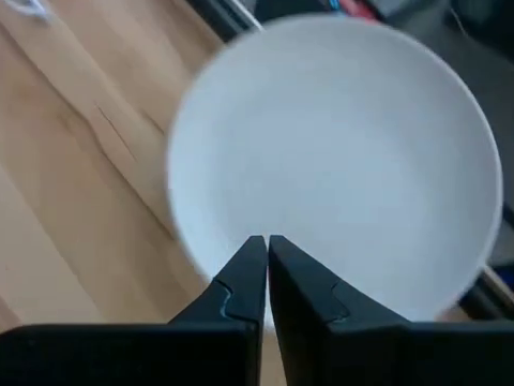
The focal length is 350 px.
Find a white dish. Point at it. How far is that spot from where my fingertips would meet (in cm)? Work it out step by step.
Where the fingertips would meet: pixel (276, 248), depth: about 10.9 cm
White dish: pixel (352, 139), depth: about 23.5 cm
Ahead = object depth - fingertip depth = 23.5 - 10.9 = 12.6 cm
Right of the fingertips: about 6.4 cm
Down from the fingertips: about -5.2 cm
Straight-line distance = sqrt(ahead^2 + right^2 + down^2) = sqrt(12.6^2 + 6.4^2 + (-5.2)^2) = 15.1 cm
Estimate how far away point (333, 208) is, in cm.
23.5
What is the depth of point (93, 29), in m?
0.260
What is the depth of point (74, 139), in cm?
22.4
